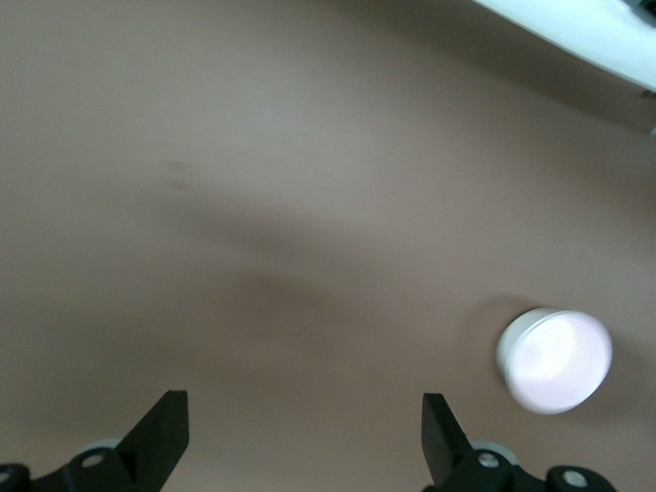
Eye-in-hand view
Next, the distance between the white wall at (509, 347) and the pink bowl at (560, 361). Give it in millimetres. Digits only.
71
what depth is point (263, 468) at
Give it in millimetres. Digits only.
495
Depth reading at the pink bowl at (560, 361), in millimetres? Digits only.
489
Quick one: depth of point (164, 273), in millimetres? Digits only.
435
